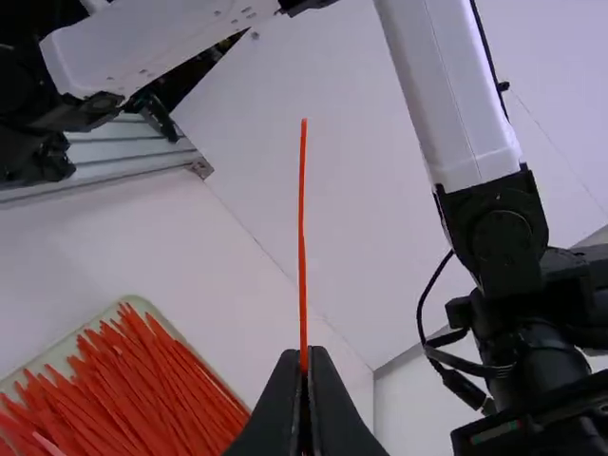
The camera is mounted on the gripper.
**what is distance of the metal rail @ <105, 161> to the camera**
Roughly 55.8 centimetres.

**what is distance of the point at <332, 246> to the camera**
Roughly 85.1 centimetres.

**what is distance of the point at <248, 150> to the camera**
Roughly 82.7 centimetres.

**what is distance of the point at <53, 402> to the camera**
Roughly 32.0 centimetres.

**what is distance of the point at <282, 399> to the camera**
Roughly 6.7 centimetres.

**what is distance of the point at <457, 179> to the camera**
Roughly 23.7 centimetres.

